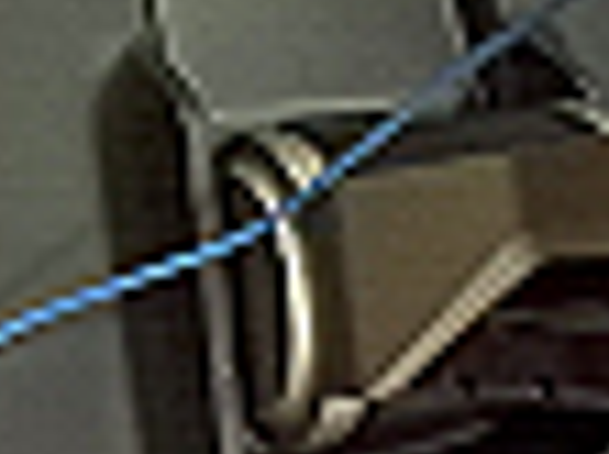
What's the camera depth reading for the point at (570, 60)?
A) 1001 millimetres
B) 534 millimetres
B
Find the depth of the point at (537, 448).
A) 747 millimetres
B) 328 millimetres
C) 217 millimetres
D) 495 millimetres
D
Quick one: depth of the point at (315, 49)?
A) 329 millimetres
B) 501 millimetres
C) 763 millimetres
B
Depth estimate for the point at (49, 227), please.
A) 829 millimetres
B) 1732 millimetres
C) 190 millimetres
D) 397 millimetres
D
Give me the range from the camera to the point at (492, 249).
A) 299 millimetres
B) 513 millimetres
A
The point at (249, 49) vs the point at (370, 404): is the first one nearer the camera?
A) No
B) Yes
A
